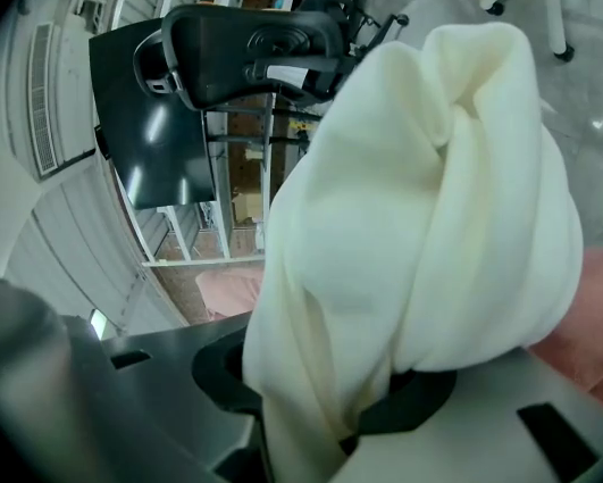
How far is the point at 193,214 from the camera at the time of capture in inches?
76.18

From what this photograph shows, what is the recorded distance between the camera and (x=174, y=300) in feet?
10.073

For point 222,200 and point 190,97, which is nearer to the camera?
point 190,97

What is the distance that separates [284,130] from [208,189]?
3.290 feet

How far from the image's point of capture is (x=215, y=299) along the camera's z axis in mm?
445

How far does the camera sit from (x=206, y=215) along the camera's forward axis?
1.564 m

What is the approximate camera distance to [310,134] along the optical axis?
135.8 centimetres

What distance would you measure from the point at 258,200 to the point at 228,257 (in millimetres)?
719

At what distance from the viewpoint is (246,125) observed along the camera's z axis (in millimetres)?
1570

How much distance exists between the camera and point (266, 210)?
160.9 cm

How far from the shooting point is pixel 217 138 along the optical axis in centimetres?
104.7

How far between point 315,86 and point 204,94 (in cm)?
51.0

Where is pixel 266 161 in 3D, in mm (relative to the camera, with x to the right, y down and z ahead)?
(-243, -521, 1067)

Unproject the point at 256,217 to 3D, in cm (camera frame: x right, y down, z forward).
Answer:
(-44.7, -22.8, 166.3)

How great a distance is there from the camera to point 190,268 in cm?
266.2

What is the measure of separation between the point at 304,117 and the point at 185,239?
1610 millimetres

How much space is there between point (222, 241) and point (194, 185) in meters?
0.646

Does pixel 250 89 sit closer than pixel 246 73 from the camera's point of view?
No

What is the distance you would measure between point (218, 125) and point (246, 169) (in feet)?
1.903

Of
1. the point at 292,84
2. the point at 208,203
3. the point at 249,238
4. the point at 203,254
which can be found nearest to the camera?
the point at 292,84

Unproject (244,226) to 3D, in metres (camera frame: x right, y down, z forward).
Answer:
(-0.783, -0.195, 2.335)

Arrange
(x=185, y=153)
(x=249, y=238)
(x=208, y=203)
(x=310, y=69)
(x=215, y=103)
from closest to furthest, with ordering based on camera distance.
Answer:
(x=310, y=69) → (x=215, y=103) → (x=185, y=153) → (x=208, y=203) → (x=249, y=238)

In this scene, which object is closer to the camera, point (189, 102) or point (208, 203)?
point (189, 102)
